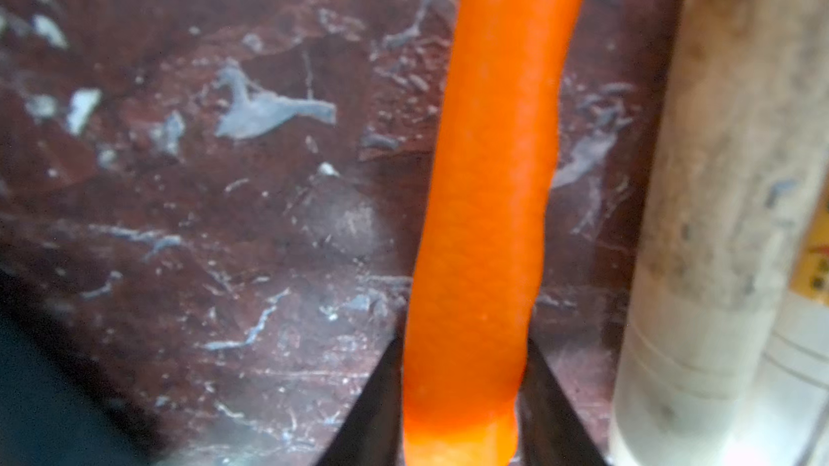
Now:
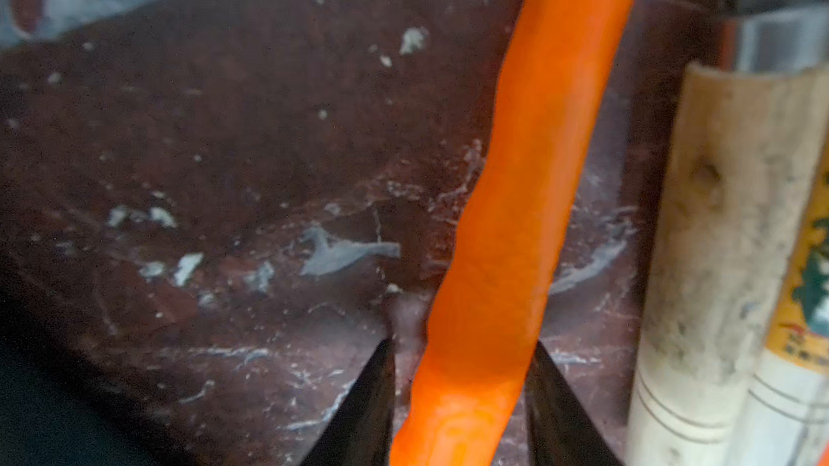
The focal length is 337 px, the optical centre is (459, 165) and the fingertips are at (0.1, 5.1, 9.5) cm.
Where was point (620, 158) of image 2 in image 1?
[614, 7]
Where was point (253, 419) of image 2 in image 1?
[167, 330]
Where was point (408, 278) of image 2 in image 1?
[345, 157]
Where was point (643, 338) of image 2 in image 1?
[637, 263]
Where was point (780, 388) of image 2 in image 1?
[802, 342]
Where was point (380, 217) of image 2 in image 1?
[311, 62]
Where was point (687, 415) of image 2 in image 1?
[685, 358]
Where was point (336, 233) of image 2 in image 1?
[257, 80]
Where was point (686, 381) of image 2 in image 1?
[687, 309]
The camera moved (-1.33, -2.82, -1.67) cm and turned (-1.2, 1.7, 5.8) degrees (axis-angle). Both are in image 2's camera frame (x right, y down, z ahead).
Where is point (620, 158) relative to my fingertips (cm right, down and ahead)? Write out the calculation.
In image 1: (614, 7)
Lens distortion: small
With the camera's turn undone = (614, 7) rotated by (1.2, -1.7, -5.8) degrees = (587, -14)
Disparity in y = -14 − 158 = -172 px
Pixels from centre = -14 − 165 = -179 px
Depth = (focal length × move down − pixels from centre × move ahead) ÷ disparity = (337 × (-2.82) − (-179) × (-1.67)) ÷ (-172) = (-950.34 − 298.93) ÷ (-172) = -1249.27 ÷ (-172) = 7.3 cm
Right of the camera = (x − centre x) × depth ÷ focal length = (620 − 459) × 7.3 ÷ 337 = 3.5 cm
Down from the camera = (y − centre y) × depth ÷ focal length = (158 − 165) × 7.3 ÷ 337 = -0.2 cm
From the fingertips = (right, down, depth) − fingertips = (3.5, -0.2, 7.3) − (0.1, 5.1, 9.5) = (3.4, -5.3, -2.2) cm
Would closing now pinch that exact spot? no
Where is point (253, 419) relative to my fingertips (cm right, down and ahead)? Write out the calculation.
In image 1: (167, 330)
Lens distortion: small
With the camera's turn undone = (167, 330) rotated by (1.2, -1.7, -5.8) degrees = (171, 355)
Disparity in x = 171 − 253 = -82 px
Pixels from centre = 171 − 459 = -288 px
Depth = (focal length × move right − pixels from centre × move ahead) ÷ disparity = (337 × (-1.33) − (-288) × (-1.67)) ÷ (-82) = (-448.21 − 480.96) ÷ (-82) = -929.17 ÷ (-82) = 11.3 cm
Right of the camera ≈ -6.9 cm
Down from the camera ≈ 8.0 cm
From the fingertips = (right, down, depth) − fingertips = (-6.9, 8.0, 11.3) − (0.1, 5.1, 9.5) = (-7.0, 2.9, 1.8) cm
Would closing now pinch that exact spot? no
